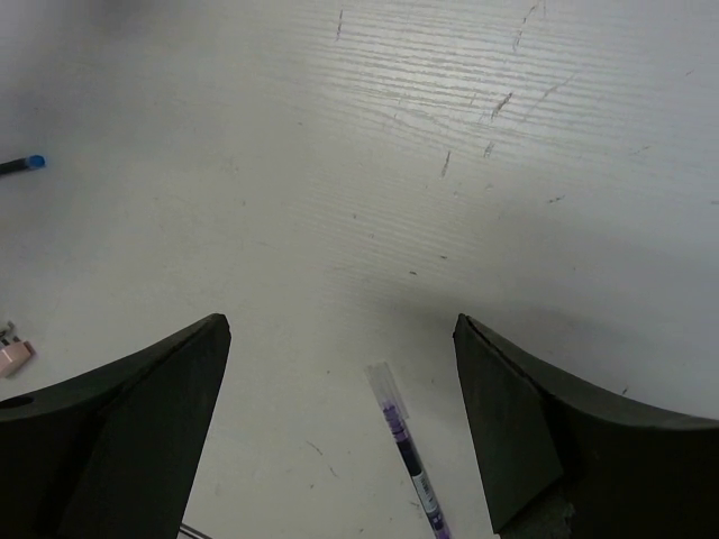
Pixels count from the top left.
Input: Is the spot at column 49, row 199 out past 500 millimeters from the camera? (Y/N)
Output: N
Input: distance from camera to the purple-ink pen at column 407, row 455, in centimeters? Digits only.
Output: 30.6
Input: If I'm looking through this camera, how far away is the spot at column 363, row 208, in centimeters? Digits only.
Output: 28.0
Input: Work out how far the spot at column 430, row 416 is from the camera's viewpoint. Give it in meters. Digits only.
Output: 0.300
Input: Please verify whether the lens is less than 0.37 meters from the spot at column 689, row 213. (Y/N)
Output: Y
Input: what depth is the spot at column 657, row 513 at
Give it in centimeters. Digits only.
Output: 5.5
